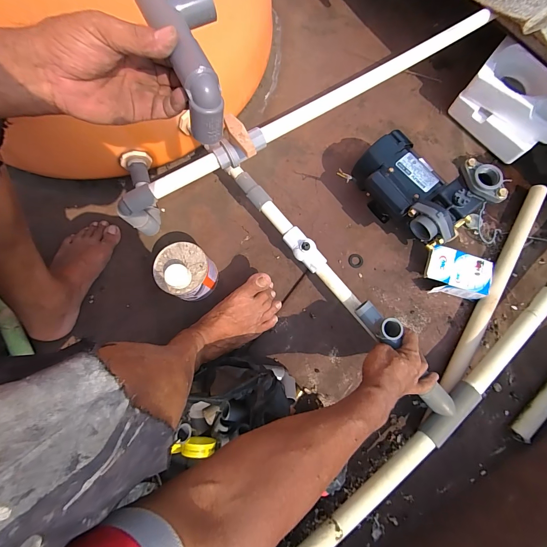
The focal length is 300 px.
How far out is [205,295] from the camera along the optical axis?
63.0cm

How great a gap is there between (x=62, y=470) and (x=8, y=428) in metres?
0.03

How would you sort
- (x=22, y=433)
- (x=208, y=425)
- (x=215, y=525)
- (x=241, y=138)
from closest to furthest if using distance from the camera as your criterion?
(x=22, y=433)
(x=215, y=525)
(x=241, y=138)
(x=208, y=425)

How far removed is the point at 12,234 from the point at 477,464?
2.851 ft

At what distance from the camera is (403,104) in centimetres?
72.4

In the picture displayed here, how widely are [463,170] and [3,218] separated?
69.5 centimetres

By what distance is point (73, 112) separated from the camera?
0.28 meters

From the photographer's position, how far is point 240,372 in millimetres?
507

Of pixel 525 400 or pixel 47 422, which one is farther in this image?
pixel 525 400

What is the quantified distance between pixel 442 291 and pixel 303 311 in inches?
11.65

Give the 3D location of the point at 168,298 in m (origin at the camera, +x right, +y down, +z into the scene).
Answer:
(-0.220, 0.051, 0.644)

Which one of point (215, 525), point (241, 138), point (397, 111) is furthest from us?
point (397, 111)

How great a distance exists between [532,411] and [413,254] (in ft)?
1.18

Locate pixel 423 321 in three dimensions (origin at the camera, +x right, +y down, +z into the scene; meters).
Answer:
(0.315, 0.098, 0.609)

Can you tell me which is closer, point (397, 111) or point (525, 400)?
point (525, 400)

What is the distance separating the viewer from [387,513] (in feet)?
1.76

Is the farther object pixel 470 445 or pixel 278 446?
pixel 470 445

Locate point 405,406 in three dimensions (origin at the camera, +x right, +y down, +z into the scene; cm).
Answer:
(25.7, 25.5, 57.3)

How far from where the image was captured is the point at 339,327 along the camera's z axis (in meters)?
0.61

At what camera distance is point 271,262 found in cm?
64.5

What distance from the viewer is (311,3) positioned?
32.08 inches

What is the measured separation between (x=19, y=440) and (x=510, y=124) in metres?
0.90

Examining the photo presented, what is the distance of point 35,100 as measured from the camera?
0.891 ft
